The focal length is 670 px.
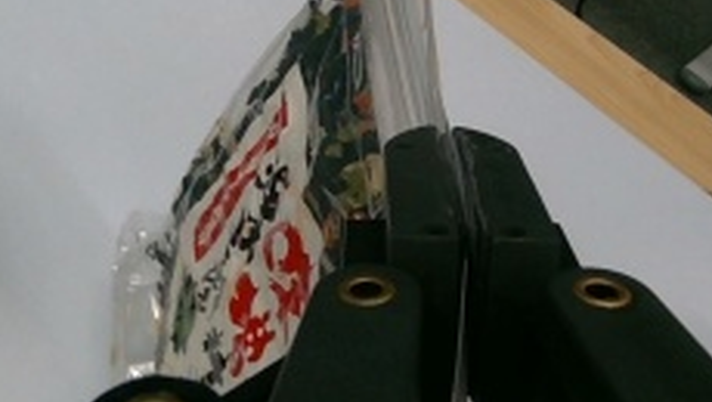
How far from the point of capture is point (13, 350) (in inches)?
12.64

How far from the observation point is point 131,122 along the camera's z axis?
0.387 meters

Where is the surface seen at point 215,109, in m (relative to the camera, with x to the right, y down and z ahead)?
(-0.082, -0.054, 0.397)

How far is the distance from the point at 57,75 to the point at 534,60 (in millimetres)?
301

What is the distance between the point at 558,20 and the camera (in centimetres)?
49.9

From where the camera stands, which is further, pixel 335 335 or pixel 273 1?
pixel 273 1

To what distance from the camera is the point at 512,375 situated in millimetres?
84

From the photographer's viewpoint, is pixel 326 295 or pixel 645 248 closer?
pixel 326 295

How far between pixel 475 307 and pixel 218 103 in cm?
33.7

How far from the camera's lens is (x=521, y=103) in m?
0.428

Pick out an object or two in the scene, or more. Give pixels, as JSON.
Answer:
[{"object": "bag", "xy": [258, 193]}]

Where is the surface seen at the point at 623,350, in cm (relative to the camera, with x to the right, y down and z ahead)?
(2.6, 1.4, 6.4)

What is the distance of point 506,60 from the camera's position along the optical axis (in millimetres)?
445

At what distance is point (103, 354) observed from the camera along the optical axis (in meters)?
0.325

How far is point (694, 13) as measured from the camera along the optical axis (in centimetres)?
146.7

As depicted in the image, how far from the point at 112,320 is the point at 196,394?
0.292m

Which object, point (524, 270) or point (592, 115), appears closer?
point (524, 270)

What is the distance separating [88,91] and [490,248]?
364 millimetres
